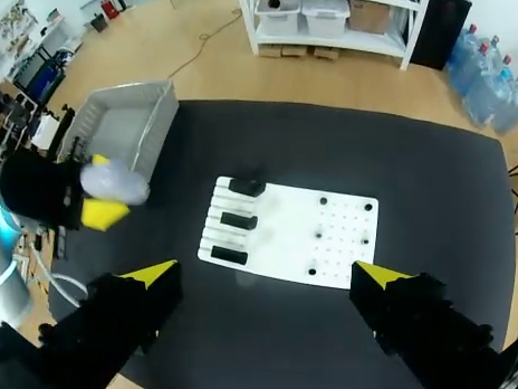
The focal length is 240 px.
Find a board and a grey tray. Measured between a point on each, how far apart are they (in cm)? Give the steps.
Board: at (339, 225), depth ≈ 37.9 cm
Grey tray: at (131, 123), depth ≈ 53.9 cm
Difference in the image plane ≈ 54.5 cm
Depth difference = 53.9 - 37.9 = 16.0 cm
Straight-line distance = √(difference in the image plane² + depth difference²) = √(54.5² + 16.0²) = 56.8 cm
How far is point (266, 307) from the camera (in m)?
0.350
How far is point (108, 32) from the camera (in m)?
2.418
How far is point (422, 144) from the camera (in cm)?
42.0
